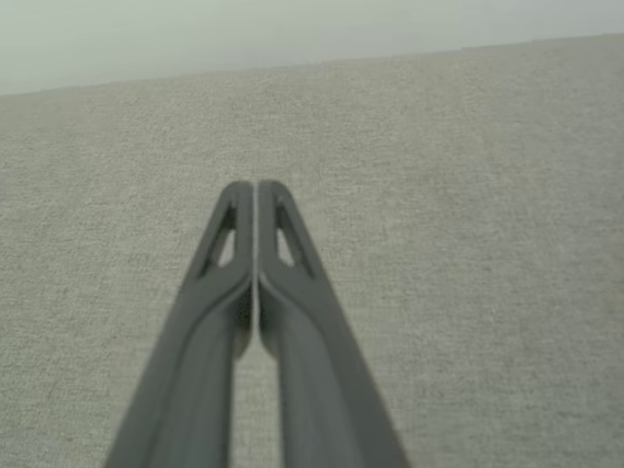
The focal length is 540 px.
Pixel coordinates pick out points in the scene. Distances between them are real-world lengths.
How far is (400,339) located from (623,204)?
0.146 m

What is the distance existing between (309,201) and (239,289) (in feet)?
0.775

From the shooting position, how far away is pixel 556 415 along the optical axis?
0.224 m

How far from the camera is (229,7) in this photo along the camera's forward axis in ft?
2.018

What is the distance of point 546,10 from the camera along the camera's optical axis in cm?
61.2

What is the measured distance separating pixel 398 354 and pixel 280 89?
0.263m

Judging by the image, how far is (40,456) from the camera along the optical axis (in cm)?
22.5

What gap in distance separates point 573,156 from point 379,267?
144 mm

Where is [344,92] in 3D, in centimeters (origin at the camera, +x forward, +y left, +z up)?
(41.4, -2.6, 11.0)

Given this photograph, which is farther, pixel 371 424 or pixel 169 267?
pixel 169 267

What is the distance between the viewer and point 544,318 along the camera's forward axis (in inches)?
9.91

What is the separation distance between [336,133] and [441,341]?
0.171 meters

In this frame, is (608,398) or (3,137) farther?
(3,137)

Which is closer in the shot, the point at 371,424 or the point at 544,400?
the point at 371,424

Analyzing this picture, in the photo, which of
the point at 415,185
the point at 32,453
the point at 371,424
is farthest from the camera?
the point at 415,185

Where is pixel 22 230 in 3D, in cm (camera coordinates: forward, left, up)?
(32.1, 18.1, 0.1)

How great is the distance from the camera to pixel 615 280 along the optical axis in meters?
0.264

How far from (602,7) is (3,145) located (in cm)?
63.7

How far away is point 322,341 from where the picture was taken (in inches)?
2.81

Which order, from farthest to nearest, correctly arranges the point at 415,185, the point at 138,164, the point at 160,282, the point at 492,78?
the point at 492,78, the point at 138,164, the point at 415,185, the point at 160,282

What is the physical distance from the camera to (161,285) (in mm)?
278

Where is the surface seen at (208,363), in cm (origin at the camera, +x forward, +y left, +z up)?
(7.0, 1.3, -1.6)

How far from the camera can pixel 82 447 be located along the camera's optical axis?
0.739 ft
